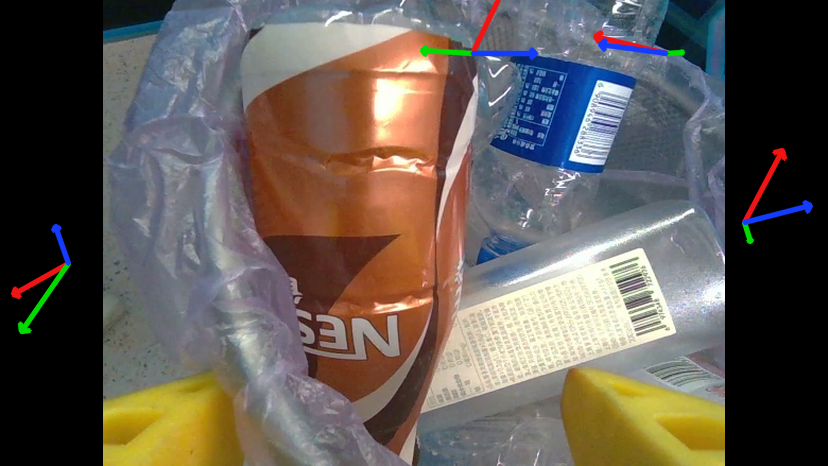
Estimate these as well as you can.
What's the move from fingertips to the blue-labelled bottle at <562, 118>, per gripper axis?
right by 2.5 in, up by 1.6 in, forward by 4.2 in
